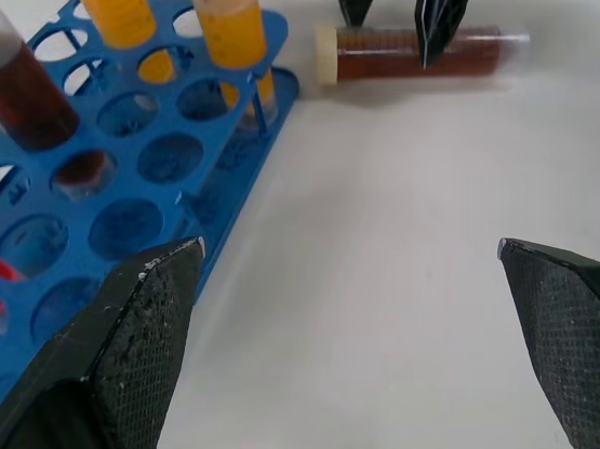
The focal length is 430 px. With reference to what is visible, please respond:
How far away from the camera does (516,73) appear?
0.788ft

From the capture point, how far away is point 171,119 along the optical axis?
186 millimetres

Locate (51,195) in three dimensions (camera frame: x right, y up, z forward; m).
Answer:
(-0.098, 0.011, 0.169)

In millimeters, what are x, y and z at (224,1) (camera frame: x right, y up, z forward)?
(-32, 94, 177)

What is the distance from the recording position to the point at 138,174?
17.2 centimetres

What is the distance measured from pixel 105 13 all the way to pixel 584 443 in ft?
0.77

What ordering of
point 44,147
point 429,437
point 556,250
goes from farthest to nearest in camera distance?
point 44,147 > point 429,437 > point 556,250

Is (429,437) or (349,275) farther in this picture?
(349,275)

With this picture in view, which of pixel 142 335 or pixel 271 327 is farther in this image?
pixel 271 327

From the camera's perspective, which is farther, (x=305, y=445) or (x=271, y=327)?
(x=271, y=327)

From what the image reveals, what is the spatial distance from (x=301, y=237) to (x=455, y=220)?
73 mm

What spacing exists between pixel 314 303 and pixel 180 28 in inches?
6.37

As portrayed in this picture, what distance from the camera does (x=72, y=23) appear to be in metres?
0.22

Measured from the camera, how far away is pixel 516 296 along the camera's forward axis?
0.09 metres

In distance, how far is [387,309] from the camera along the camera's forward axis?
0.588ft

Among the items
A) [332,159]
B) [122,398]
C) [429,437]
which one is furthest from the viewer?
[332,159]

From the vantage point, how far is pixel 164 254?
0.08 m

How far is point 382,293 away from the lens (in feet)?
0.60

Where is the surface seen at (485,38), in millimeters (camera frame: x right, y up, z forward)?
(100, 101, 224)

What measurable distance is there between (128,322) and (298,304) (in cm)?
12.4

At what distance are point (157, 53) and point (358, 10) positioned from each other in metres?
0.13

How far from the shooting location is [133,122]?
0.20 meters
